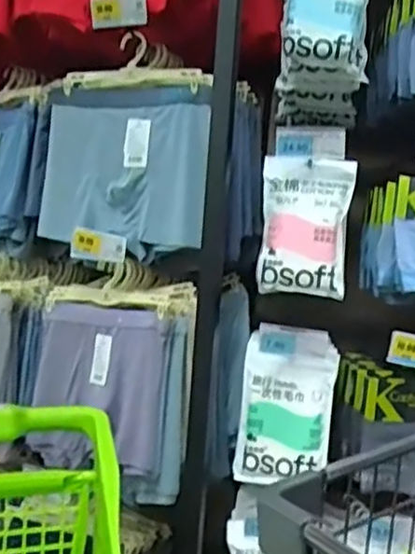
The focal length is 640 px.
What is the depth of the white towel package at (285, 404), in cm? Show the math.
Edge pixels: (292, 327), (272, 483)
Physical size ≈ 24.5 cm
Size in the image = √((292 − 272)² + (483 − 327)²) = 157 px
Distance from the camera = focal length × physical size ÷ size in the image = 640 × 24.5 ÷ 157 = 99.9 cm
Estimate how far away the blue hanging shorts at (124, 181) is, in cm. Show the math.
Edge pixels: (44, 181), (205, 181)
Physical size ≈ 28.5 cm
Size in the image = 205 − 44 = 161 px
Distance from the camera = focal length × physical size ÷ size in the image = 640 × 28.5 ÷ 161 = 113.3 cm
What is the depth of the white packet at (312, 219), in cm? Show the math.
Edge pixels: (311, 158), (300, 294)
Physical size ≈ 21.7 cm
Size in the image = √((311 − 300)² + (294 − 158)²) = 136 px
Distance from the camera = focal length × physical size ÷ size in the image = 640 × 21.7 ÷ 136 = 102.1 cm
